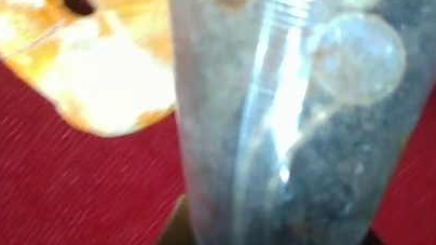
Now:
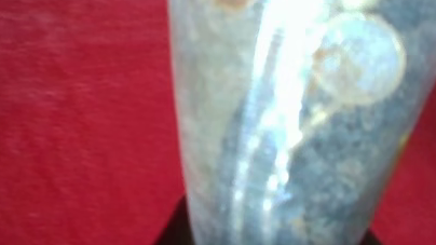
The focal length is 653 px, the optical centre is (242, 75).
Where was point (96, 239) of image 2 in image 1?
out of view
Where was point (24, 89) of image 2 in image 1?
out of view
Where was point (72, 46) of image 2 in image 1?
out of view
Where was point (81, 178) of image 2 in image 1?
out of view
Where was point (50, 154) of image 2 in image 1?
out of view
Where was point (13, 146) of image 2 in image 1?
out of view
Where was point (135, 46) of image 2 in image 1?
out of view
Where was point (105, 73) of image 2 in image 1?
out of view
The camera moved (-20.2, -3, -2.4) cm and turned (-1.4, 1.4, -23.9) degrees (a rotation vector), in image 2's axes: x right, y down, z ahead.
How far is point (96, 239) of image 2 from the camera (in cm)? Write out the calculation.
Same point in image 1: out of view, so can't triangulate
Depth ≈ 29.0 cm
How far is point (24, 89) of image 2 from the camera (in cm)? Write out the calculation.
Same point in image 1: out of view, so can't triangulate
Depth ≈ 27.5 cm
